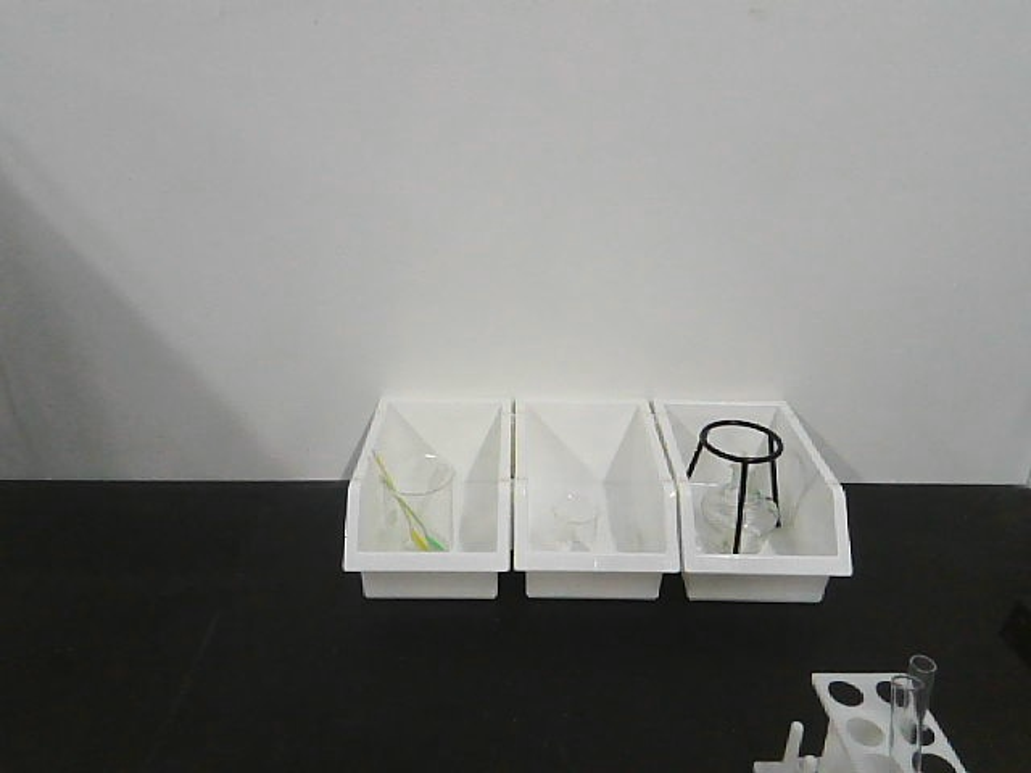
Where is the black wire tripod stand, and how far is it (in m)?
(735, 421), 0.911 m
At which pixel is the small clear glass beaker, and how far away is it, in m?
(574, 524), 0.873 m
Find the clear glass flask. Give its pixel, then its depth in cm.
(719, 525), 84.4 cm
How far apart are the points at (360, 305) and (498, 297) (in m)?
0.153
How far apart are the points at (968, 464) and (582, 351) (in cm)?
48.7
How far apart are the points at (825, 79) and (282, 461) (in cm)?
72.6
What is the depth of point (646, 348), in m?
0.891
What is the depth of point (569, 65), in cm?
77.4
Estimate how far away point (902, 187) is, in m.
0.821
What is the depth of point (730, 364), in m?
0.899
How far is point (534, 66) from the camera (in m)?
0.777
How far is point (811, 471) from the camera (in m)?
0.813
